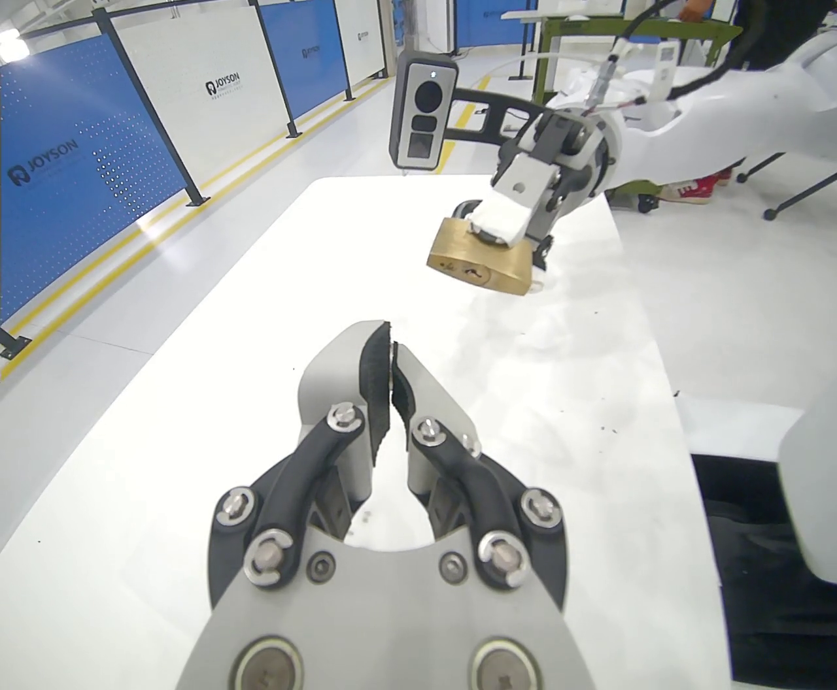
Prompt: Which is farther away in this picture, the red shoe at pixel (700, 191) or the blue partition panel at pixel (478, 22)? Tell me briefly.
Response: The blue partition panel, I'd say.

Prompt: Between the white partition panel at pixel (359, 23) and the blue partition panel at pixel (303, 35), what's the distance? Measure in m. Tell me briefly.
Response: 1.203 meters

